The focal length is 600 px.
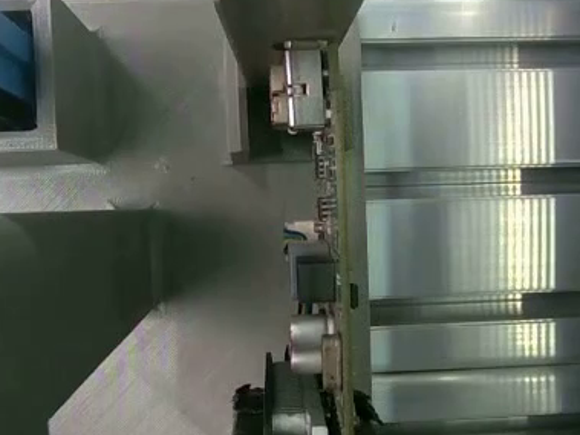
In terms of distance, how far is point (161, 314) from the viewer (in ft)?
0.59

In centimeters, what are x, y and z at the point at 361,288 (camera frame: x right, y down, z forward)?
(2.2, 2.2, 18.9)

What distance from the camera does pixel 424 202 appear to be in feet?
0.62

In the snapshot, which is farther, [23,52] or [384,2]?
[384,2]

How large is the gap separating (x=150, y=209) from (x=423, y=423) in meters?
0.11

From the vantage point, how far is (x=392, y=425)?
191mm

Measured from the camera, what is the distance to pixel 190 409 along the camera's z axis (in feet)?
0.59

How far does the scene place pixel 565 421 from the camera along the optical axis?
0.633 feet

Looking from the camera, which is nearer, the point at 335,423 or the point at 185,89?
the point at 335,423

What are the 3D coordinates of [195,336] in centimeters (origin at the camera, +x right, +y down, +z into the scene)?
(-2.9, 3.6, 18.1)

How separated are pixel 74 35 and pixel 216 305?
0.09 metres

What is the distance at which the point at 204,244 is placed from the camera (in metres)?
0.18

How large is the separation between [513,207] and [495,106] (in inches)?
1.26

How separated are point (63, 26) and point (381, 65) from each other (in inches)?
3.69

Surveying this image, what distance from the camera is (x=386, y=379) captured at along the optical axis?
191 millimetres

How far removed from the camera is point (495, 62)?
0.19 metres

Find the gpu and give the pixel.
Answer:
(342, 206)

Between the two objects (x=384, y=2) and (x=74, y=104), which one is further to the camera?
(x=384, y=2)
